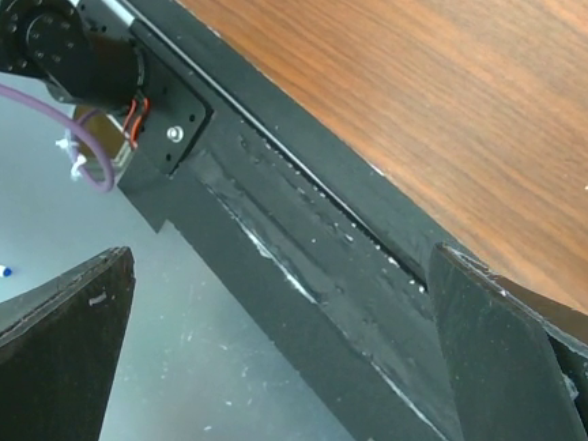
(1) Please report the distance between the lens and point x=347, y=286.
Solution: 37.0 centimetres or so.
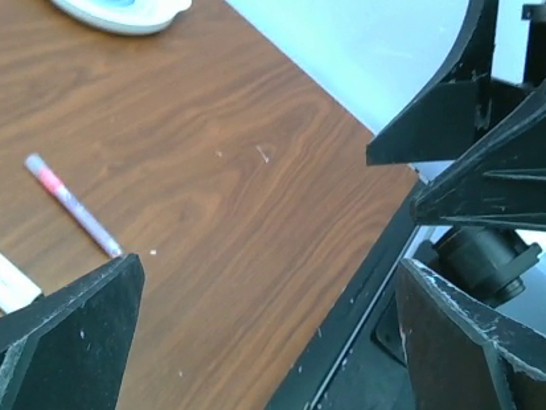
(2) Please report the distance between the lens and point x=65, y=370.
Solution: 10.1 centimetres or so.
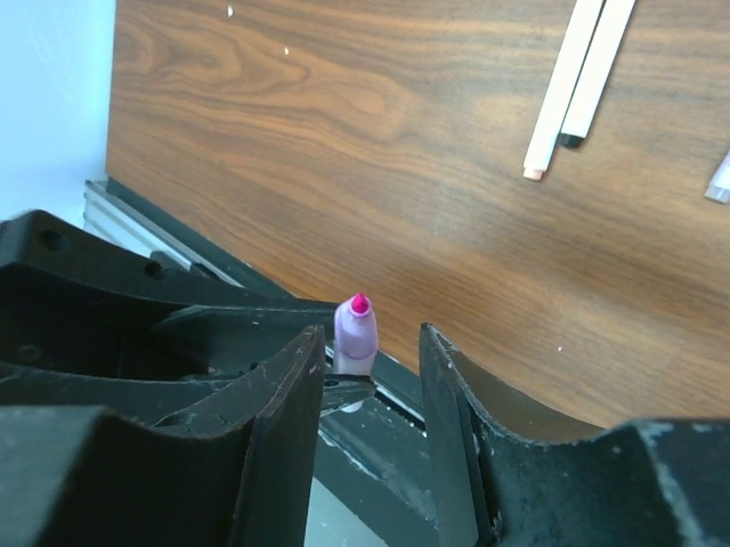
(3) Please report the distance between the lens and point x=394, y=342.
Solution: 34.2 centimetres or so.
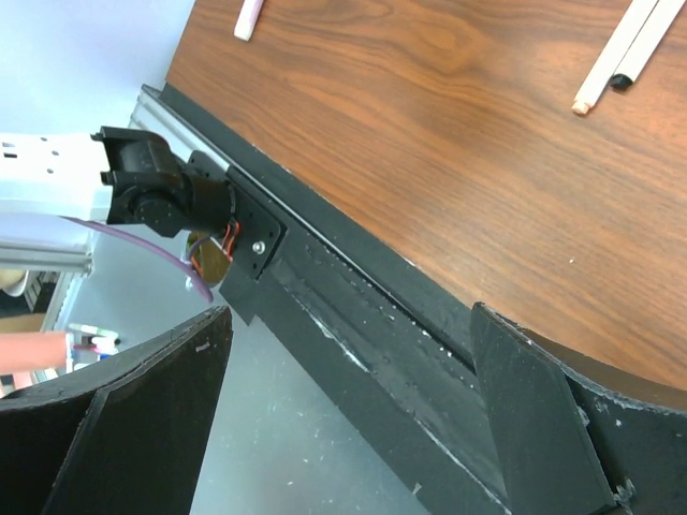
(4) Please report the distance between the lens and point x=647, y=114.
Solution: 26.8 centimetres or so.
